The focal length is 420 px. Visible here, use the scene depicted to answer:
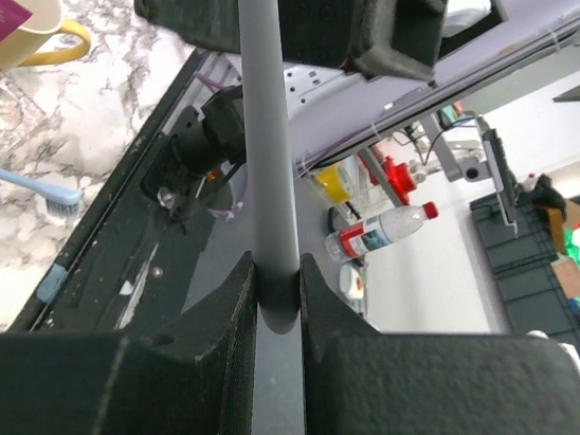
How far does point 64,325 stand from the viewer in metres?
0.353

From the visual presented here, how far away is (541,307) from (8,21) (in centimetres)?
254.0

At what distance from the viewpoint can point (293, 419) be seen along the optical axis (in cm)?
55.9

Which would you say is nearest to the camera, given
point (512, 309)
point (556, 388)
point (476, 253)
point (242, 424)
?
point (556, 388)

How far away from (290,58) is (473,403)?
0.148m

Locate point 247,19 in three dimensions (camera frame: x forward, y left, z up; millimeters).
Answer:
(123, 13, 59)

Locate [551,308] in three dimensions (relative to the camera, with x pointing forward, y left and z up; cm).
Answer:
(216.5, -139.3, -48.4)

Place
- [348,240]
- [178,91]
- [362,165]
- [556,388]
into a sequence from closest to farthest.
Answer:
[556,388] < [178,91] < [348,240] < [362,165]

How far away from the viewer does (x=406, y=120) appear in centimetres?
78.9

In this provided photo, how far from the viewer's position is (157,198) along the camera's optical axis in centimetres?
49.6

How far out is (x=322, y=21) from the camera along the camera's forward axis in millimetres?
150

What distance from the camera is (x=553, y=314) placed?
214.4 centimetres

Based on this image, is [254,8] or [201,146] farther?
[201,146]

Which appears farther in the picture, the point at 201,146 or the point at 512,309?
the point at 512,309

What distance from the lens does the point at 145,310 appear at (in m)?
0.425

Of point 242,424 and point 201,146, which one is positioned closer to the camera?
point 242,424

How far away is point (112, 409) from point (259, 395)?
1.725 ft

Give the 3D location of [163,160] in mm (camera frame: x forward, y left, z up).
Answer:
(526, 160, 72)

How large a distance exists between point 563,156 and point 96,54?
286.1cm

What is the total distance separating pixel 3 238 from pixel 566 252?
2625 millimetres

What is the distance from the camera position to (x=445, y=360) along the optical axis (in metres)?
0.032

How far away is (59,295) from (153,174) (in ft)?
0.623

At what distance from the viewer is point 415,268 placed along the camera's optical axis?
273.9 cm
